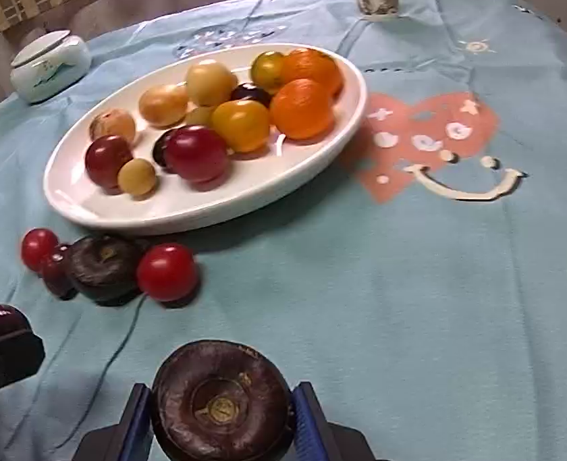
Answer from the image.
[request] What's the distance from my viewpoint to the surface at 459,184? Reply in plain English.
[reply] Roughly 24.1 centimetres from the viewpoint.
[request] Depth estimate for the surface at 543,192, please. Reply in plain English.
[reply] About 22.0 centimetres.
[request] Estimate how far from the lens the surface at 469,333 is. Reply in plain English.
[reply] That's 17.0 centimetres.
